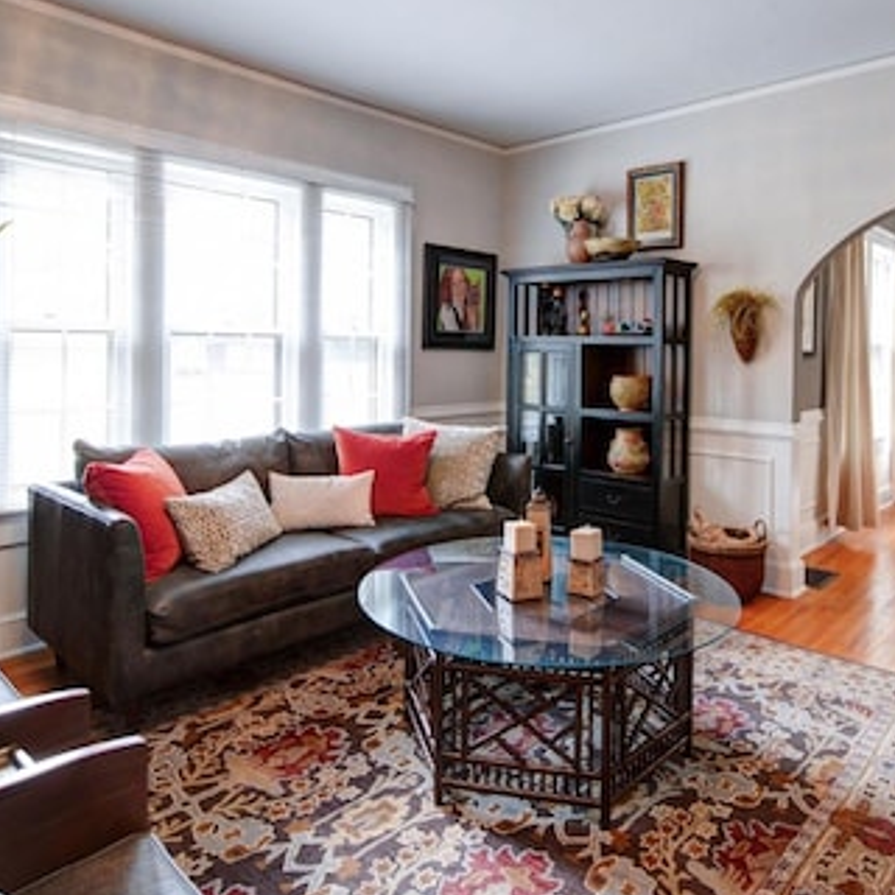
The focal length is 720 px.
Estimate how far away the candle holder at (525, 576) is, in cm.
229.3
